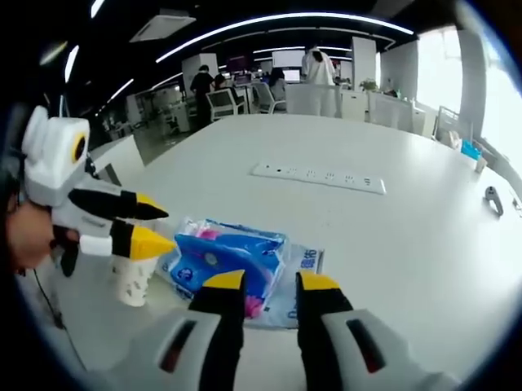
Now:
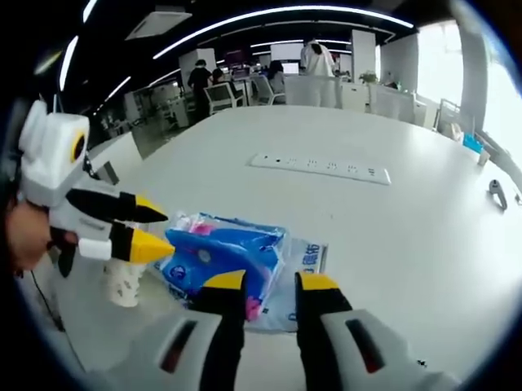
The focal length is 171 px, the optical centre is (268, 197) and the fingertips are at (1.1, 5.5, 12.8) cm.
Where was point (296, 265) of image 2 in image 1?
[295, 267]
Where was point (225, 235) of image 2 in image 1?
[230, 240]
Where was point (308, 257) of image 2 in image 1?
[306, 261]
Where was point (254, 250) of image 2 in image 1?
[258, 254]
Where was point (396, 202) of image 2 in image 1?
[392, 210]
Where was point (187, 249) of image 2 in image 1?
[195, 253]
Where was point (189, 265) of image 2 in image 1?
[196, 267]
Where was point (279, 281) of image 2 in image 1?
[280, 282]
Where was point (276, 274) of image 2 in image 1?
[278, 276]
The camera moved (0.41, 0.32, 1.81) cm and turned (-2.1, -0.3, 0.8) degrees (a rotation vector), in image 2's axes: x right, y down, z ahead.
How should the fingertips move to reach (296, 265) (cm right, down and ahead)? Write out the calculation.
In image 1: (295, 267)
Lens distortion: small
With the camera's turn undone = (295, 267) rotated by (2.1, 0.3, -0.8) degrees = (296, 259)
Parallax in y = 259 − 265 = -6 px, too small to triangulate
Depth ≈ 17.0 cm
Right of the camera ≈ 3.0 cm
Down from the camera ≈ 7.2 cm
Offset = (right, down, depth) − fingertips = (3.0, 7.2, 17.0) − (1.1, 5.5, 12.8) = (1.9, 1.7, 4.2) cm
Would the fingertips close on that exact spot? no
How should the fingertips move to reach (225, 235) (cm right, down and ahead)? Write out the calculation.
In image 1: (230, 240)
Lens distortion: small
With the camera's turn undone = (230, 240) rotated by (2.1, 0.3, -0.8) degrees = (232, 234)
Parallax in x = 232 − 225 = 7 px, too small to triangulate
Depth ≈ 19.6 cm
Right of the camera ≈ -5.1 cm
Down from the camera ≈ 4.6 cm
Offset = (right, down, depth) − fingertips = (-5.1, 4.6, 19.6) − (1.1, 5.5, 12.8) = (-6.2, -0.9, 6.8) cm
Would the fingertips close on that exact spot? no
